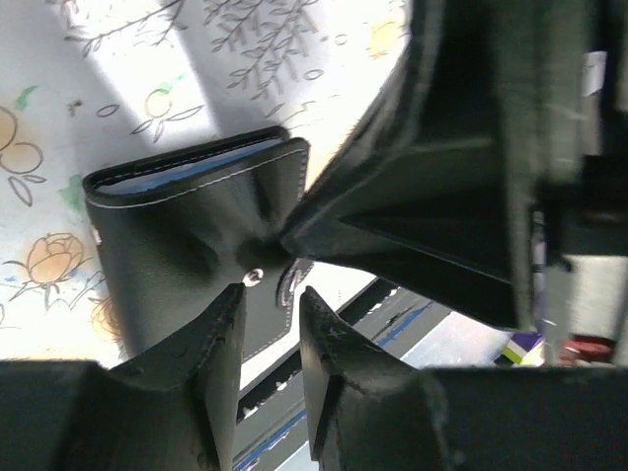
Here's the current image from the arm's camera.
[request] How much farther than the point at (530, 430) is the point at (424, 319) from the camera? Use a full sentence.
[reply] Relative to the camera, the point at (424, 319) is deeper than the point at (530, 430) by 34 cm.
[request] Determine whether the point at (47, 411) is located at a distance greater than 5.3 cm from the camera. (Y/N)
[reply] N
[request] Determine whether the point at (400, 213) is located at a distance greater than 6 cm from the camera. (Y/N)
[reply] Y
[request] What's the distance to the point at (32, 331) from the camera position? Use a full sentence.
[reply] The camera is separated from the point at (32, 331) by 13 cm.
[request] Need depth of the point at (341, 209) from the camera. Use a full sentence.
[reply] Looking through the camera, the point at (341, 209) is about 12 cm away.
